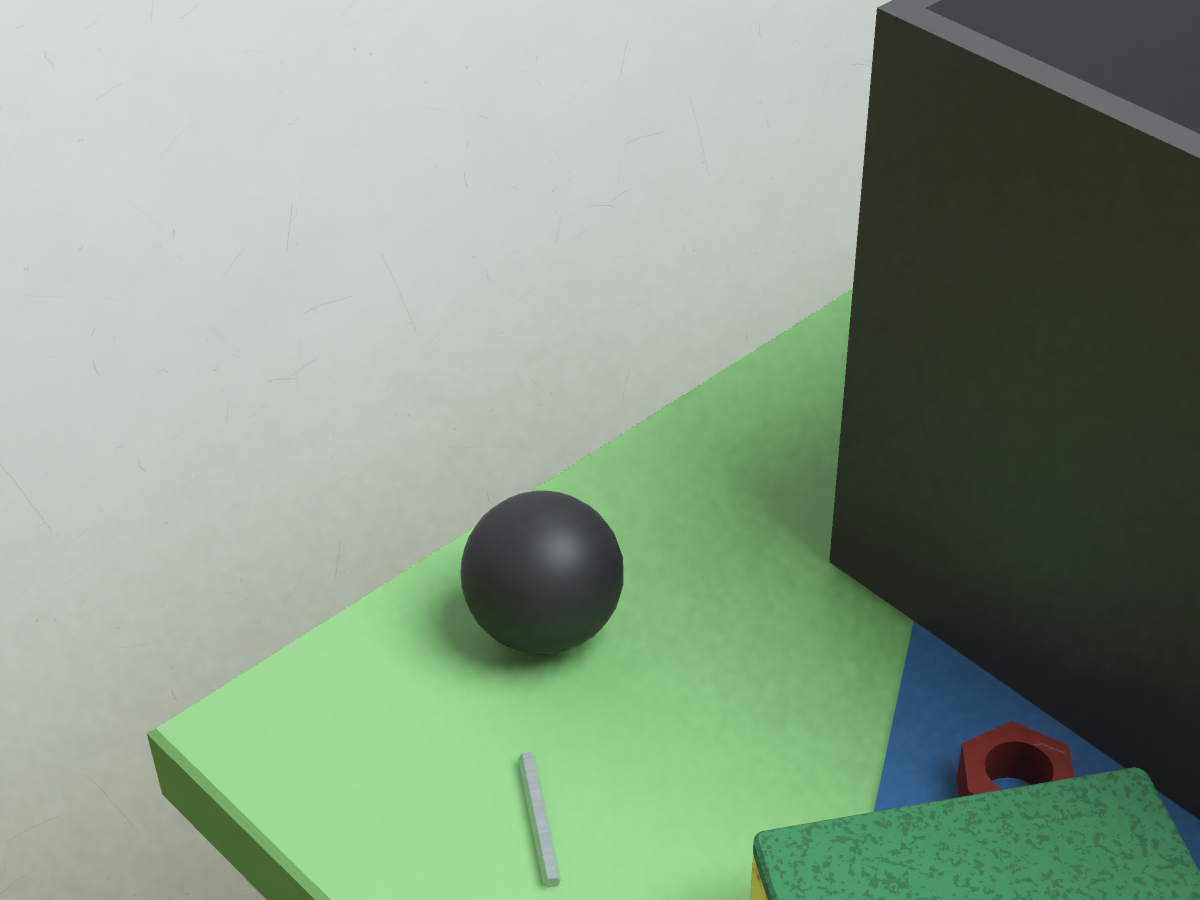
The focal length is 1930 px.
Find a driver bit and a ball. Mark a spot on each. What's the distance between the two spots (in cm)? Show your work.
Driver bit: at (539, 820), depth ≈ 46.8 cm
Ball: at (542, 572), depth ≈ 48.6 cm
Offset in the image plane ≈ 5.9 cm
Depth offset = 48.6 - 46.8 = 1.8 cm
Distance = sqrt(offset in the image plane^2 + depth offset^2) = sqrt(5.9^2 + 1.8^2) = 6.2 cm
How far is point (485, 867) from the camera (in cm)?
46.2
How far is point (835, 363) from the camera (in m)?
0.606
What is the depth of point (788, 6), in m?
1.028
